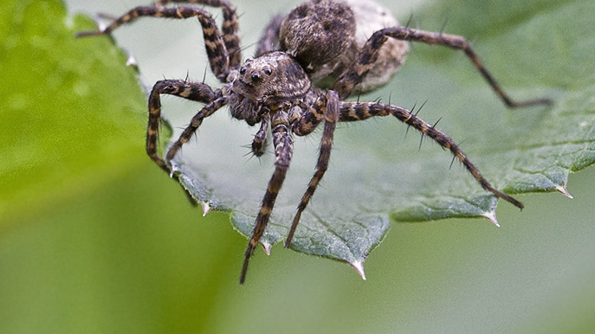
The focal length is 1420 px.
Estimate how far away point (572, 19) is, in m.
0.049
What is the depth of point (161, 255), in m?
0.065
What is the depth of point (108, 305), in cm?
6.4
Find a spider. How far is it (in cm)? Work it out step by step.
Location: (297, 80)
Endpoints: (83, 33), (548, 101)
Span in the image = sqrt((548 - 83)**2 + (101 - 33)**2) = 470 px
True span ~ 1.9 cm
Distance = focal length * true span / span in the image = 1420 * 1.9 / 470 = 5.7 cm
